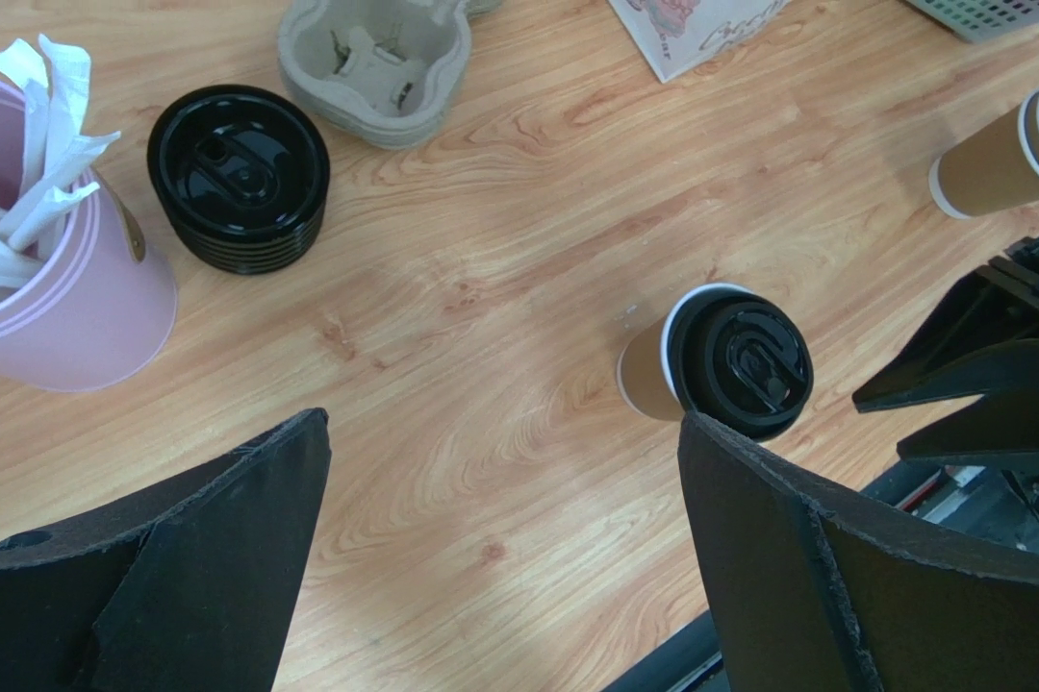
[request] If a robot wrongly reported which side of the pink cup the black lid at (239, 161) is on, what did it report, right or left?
[reply] left
[request] If the black lid were stacked directly on top of the pink cup, which way would the black lid have to shift sideways in the image: right or left?
[reply] left
